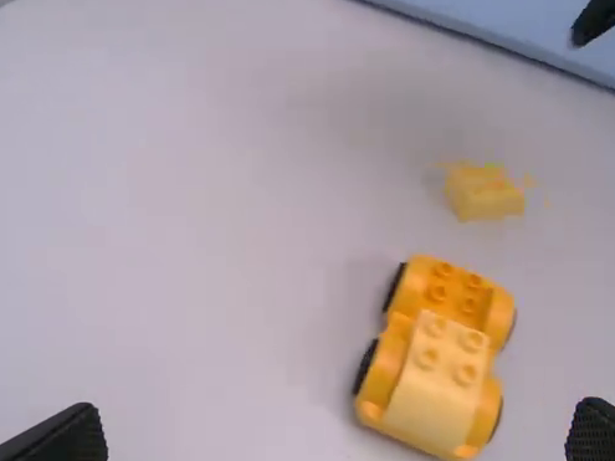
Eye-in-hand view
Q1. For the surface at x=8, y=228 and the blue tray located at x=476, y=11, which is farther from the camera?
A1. The blue tray located at x=476, y=11

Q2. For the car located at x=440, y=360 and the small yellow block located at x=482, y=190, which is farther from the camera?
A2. The small yellow block

